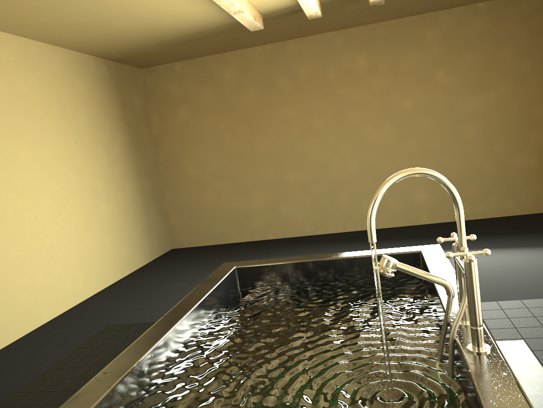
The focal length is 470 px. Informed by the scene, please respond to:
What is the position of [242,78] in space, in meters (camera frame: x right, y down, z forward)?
(-0.40, -1.63, 6.47)

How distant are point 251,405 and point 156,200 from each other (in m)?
5.73

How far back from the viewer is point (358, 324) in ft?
5.57

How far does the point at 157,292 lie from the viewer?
15.7 feet

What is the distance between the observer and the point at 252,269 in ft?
7.57

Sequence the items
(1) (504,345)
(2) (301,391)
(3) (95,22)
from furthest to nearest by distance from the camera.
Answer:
(3) (95,22) > (1) (504,345) > (2) (301,391)

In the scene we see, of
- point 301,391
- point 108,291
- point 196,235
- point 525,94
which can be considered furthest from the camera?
point 196,235

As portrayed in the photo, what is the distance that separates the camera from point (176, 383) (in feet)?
4.75

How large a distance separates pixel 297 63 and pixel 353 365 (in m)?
5.39

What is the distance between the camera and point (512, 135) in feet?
19.2

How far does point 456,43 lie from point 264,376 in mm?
5566

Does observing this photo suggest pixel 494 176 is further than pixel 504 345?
Yes

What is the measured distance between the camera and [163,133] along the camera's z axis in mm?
6826

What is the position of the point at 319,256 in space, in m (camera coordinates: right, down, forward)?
(0.23, 0.29, 2.28)

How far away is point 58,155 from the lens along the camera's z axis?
478 centimetres

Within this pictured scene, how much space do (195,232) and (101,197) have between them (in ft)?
5.92

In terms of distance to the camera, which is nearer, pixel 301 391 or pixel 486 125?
pixel 301 391

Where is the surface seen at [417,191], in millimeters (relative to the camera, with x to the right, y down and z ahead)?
(1922, -70, 6185)

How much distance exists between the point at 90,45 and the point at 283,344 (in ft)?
15.0

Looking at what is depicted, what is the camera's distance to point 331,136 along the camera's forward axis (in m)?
6.32

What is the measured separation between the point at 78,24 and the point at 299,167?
327 cm

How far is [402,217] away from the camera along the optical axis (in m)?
6.27

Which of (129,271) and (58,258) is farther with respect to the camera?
(129,271)
